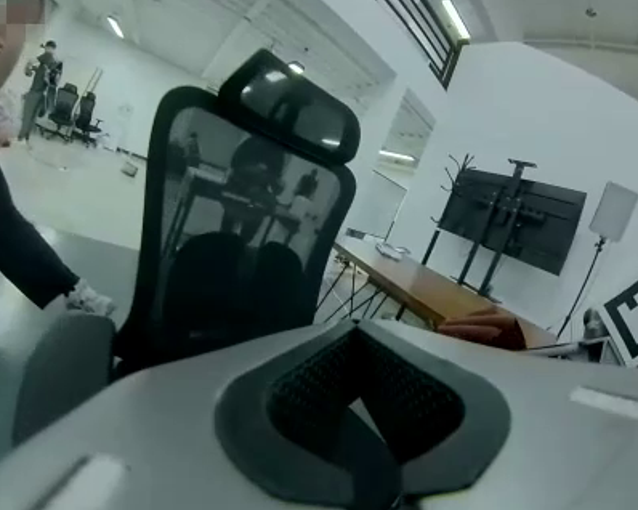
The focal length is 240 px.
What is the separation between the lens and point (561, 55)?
8.043 feet

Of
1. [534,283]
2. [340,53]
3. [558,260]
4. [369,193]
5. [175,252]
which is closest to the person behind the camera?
[175,252]

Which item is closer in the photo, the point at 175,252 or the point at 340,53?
the point at 175,252

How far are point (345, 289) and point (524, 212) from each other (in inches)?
73.54

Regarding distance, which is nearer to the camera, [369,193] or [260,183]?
[260,183]

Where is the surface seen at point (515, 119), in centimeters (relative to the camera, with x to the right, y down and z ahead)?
(207.0, -136.1, 176.2)

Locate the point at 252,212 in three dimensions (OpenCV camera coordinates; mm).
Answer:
(-145, -89, 516)

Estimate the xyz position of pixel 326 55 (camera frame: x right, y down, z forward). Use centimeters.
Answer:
(1.4, -255.6, 245.5)

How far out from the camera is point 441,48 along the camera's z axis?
7.341 ft

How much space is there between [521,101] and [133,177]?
6180 millimetres

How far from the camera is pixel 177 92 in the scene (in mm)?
356

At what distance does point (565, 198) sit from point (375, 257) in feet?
5.541

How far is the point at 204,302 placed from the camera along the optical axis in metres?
0.500

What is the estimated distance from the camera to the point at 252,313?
0.574 m

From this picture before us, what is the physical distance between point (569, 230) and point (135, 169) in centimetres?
626.7

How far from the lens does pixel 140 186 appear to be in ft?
12.217

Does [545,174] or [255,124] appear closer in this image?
[255,124]

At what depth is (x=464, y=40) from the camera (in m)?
2.255

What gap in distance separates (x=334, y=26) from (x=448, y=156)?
6.181ft

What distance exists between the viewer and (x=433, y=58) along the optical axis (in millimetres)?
2249

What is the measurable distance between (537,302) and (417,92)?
2.461 meters

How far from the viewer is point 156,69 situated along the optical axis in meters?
4.215

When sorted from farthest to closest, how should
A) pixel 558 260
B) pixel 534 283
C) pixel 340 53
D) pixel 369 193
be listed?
pixel 369 193
pixel 340 53
pixel 534 283
pixel 558 260
